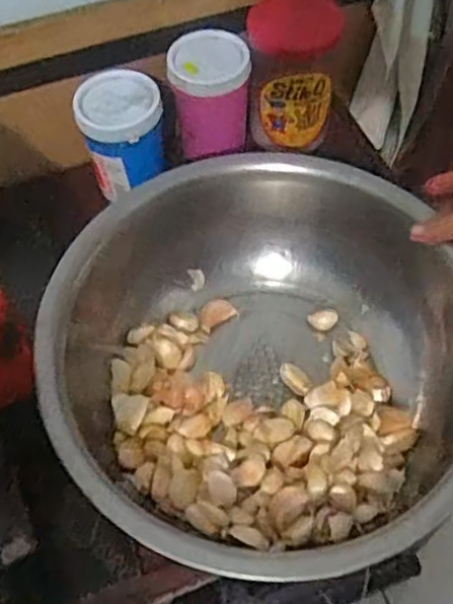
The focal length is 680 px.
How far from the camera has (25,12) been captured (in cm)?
69.0

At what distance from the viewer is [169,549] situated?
468mm

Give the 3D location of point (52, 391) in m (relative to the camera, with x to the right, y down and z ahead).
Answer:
(-0.137, 0.070, 0.533)

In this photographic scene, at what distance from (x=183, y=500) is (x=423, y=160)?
82.7 centimetres

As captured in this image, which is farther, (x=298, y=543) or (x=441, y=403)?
(x=441, y=403)

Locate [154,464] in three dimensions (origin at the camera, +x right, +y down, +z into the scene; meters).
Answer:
(-0.062, 0.139, 0.587)

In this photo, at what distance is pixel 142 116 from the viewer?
66.2cm

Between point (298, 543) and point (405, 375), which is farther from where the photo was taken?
point (405, 375)

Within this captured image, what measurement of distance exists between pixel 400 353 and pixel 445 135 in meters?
0.602

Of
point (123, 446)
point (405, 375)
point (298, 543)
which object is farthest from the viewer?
point (405, 375)

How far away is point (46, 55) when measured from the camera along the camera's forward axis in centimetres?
70.2

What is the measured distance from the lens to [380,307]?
680mm

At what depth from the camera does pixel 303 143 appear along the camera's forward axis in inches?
31.69

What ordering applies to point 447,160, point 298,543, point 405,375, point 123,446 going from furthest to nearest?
point 447,160 → point 405,375 → point 123,446 → point 298,543

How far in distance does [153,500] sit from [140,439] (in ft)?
0.184

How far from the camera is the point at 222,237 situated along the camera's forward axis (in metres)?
0.685

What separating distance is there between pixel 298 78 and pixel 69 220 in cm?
33.9

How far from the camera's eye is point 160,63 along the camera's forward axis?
2.417 feet

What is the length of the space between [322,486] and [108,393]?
8.38 inches

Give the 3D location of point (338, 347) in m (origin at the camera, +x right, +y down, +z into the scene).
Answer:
(0.111, 0.044, 0.673)

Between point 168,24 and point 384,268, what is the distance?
0.349m

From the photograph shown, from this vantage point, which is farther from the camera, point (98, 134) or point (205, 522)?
point (98, 134)

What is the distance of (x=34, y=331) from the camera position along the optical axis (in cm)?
55.8
